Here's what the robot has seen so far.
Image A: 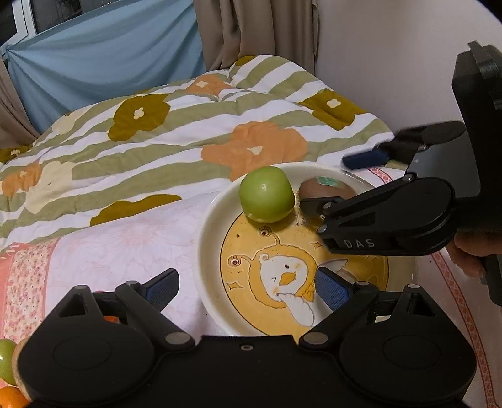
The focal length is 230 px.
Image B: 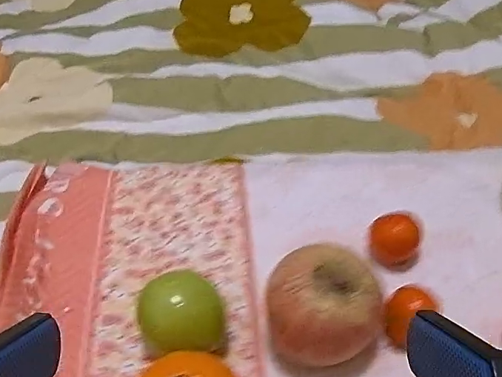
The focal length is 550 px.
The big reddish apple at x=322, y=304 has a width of 67 millimetres.
